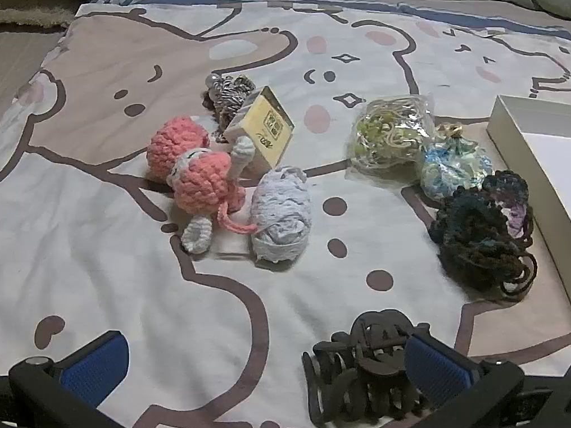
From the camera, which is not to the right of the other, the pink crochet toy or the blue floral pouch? the pink crochet toy
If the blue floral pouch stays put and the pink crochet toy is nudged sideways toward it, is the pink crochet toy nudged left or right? right
